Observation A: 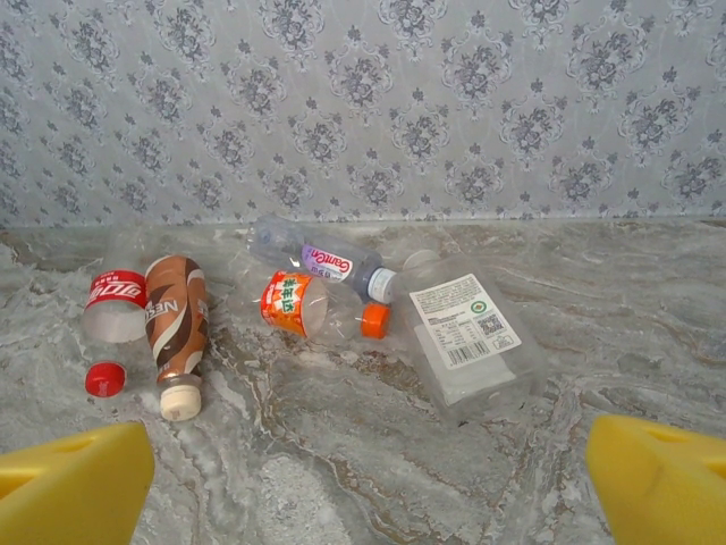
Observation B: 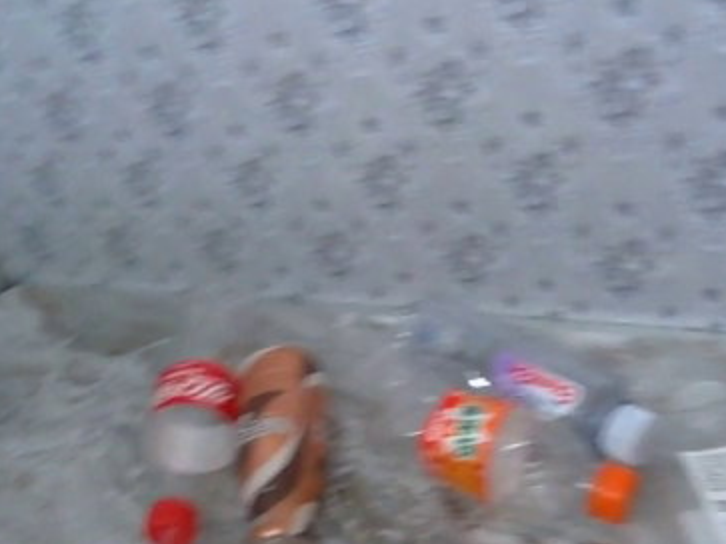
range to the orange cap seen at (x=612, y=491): 39cm
